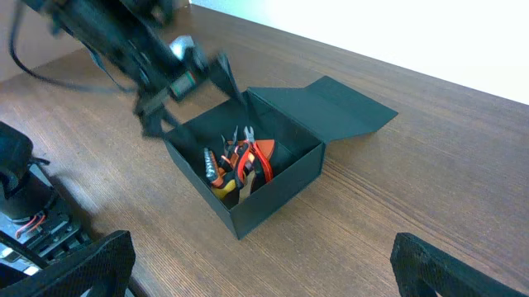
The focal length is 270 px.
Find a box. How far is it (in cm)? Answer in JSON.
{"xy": [315, 115], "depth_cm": 49.0}
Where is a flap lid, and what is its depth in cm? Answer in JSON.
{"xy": [339, 114], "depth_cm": 54.4}
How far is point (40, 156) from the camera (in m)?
0.543
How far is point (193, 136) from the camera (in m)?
0.490
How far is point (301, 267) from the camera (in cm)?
36.7
